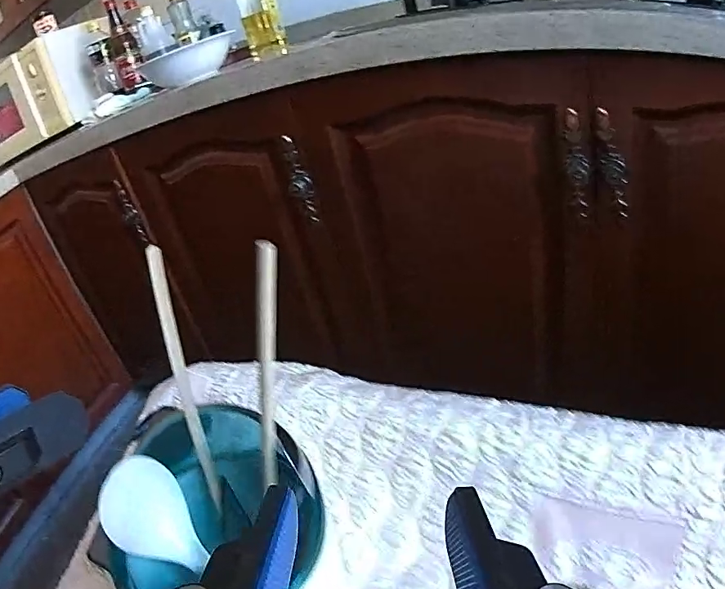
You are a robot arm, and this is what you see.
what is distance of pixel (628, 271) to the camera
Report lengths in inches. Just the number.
24.7

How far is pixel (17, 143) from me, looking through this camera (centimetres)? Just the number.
116.8

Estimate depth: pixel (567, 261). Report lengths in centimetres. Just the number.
66.1

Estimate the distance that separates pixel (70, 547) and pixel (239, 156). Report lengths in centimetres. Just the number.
101.4

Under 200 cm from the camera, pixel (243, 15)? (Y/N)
Y

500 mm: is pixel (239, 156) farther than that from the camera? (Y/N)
Y

